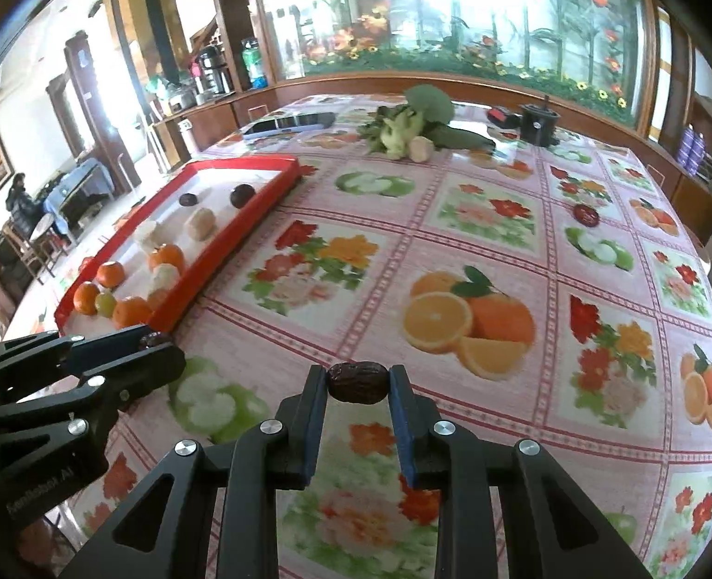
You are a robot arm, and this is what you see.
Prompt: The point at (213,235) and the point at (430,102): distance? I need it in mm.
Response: 349

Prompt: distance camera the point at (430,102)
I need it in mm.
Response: 346

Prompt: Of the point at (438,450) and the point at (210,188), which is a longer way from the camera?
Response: point at (210,188)

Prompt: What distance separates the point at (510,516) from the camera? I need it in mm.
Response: 50

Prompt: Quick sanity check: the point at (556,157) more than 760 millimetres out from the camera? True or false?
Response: False.

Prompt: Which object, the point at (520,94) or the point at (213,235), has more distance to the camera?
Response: point at (520,94)

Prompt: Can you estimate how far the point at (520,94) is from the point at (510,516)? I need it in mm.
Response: 1279

